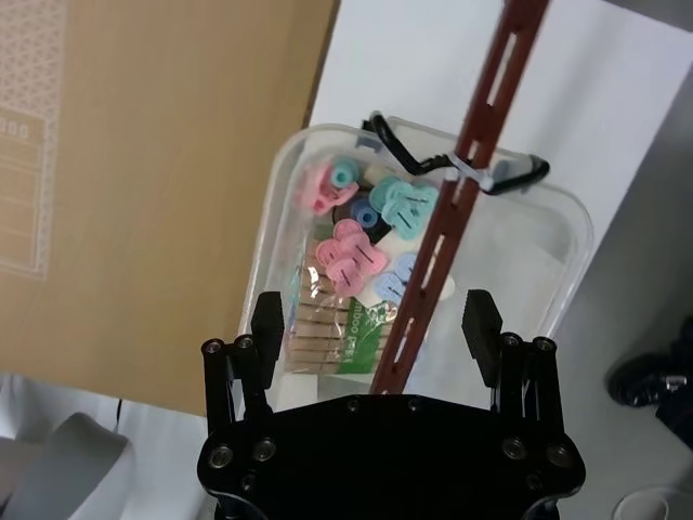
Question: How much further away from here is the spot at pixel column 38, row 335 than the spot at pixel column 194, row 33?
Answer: My estimate is 93 mm.

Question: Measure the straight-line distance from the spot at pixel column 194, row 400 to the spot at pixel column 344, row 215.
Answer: Approximately 305 mm.

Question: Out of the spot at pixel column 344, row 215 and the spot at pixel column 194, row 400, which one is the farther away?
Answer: The spot at pixel column 194, row 400 is further.

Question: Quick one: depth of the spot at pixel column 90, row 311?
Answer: Close to 462 mm.

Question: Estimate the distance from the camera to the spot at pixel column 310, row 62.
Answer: Looks like 387 mm.

